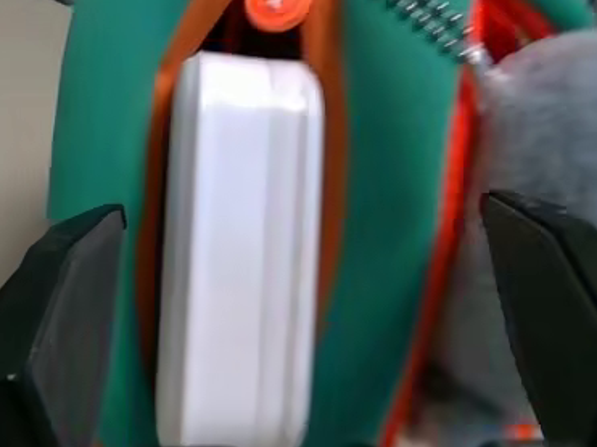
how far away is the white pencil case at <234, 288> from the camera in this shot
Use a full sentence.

The camera is separated from the white pencil case at <234, 288> by 13.0 cm.

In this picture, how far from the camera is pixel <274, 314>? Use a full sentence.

In camera coordinates, pixel <274, 314> has a depth of 13.2 cm.

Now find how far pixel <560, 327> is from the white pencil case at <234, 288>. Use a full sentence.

The 3D distance between the white pencil case at <234, 288> and pixel <560, 327> comes to 6.2 cm.

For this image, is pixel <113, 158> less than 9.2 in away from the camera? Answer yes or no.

Yes

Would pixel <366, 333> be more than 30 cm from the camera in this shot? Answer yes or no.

No

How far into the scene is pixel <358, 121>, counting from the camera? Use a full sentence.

The range from the camera to pixel <358, 121> is 14.2 cm.

